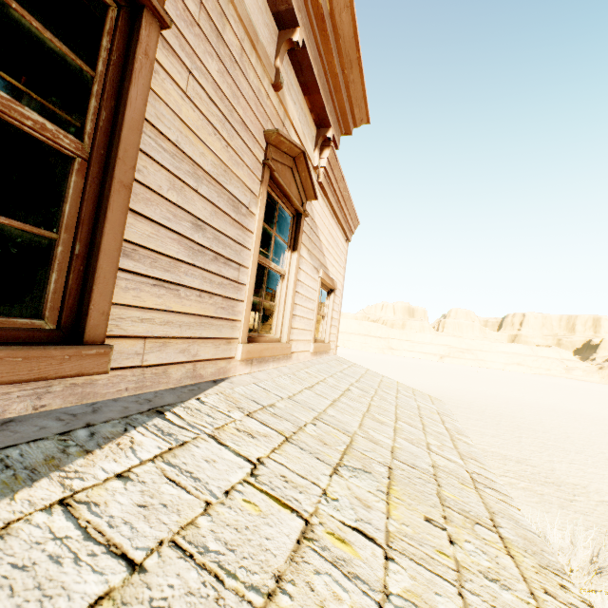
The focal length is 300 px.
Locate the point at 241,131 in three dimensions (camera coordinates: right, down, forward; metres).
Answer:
(-0.50, -1.39, 2.46)

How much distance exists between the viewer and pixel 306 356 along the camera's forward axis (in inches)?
186

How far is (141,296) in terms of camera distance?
166cm

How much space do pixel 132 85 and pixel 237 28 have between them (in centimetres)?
134

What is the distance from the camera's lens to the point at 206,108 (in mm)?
2031

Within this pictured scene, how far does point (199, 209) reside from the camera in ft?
6.72

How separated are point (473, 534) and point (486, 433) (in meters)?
18.8

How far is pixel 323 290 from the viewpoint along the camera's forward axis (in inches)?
228

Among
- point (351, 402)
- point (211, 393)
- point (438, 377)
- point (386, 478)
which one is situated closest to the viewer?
point (386, 478)

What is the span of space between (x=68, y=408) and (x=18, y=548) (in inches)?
28.0

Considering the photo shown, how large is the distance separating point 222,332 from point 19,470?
5.12 feet

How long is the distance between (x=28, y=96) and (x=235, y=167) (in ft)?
4.27

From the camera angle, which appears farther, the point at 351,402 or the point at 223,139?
the point at 351,402

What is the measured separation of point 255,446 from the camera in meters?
1.63

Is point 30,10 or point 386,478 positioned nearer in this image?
point 30,10

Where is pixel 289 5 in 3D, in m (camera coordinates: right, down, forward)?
(-0.13, -2.61, 2.65)

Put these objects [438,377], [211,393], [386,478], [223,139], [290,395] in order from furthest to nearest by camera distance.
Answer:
[438,377] → [290,395] → [223,139] → [211,393] → [386,478]

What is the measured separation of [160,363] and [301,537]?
123 cm

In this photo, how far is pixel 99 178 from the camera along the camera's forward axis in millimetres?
1430

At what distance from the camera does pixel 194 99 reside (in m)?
1.91

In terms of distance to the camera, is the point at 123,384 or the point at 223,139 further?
the point at 223,139

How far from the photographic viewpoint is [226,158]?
2.29 m

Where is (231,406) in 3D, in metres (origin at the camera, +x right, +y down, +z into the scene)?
(-0.48, 0.68, 2.02)
